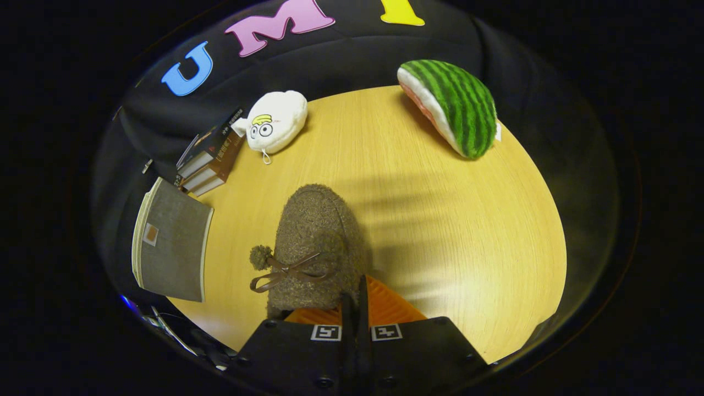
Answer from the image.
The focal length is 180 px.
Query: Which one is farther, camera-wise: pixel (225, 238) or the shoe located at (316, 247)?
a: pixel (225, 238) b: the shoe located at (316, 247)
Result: a: pixel (225, 238)
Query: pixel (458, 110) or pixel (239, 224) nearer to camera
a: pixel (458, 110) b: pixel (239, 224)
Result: a: pixel (458, 110)
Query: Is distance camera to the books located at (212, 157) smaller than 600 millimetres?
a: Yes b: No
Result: a: Yes
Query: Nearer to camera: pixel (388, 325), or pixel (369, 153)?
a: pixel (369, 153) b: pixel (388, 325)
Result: b: pixel (388, 325)
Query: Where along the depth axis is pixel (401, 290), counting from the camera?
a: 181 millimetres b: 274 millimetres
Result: a: 181 millimetres
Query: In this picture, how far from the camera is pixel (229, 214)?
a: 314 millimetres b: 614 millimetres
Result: a: 314 millimetres
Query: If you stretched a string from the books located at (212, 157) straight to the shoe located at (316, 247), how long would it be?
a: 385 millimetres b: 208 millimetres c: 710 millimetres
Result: a: 385 millimetres
